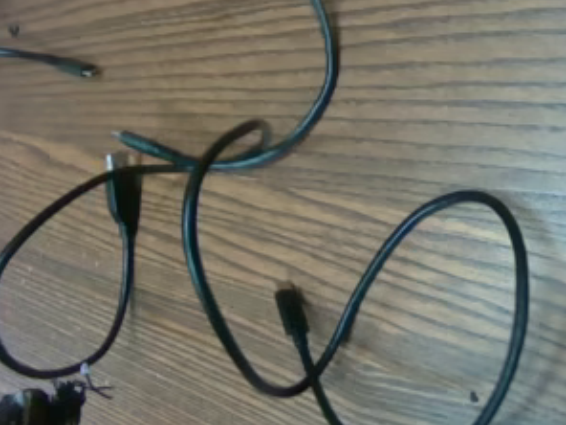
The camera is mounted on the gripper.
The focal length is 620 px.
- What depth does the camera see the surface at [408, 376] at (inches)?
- 10.7 in
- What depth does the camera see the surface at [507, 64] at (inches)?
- 9.7 in
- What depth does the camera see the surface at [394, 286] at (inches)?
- 10.9 in
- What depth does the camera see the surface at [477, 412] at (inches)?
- 10.0 in
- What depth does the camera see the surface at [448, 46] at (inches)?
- 10.4 in
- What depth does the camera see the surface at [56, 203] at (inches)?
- 16.3 in
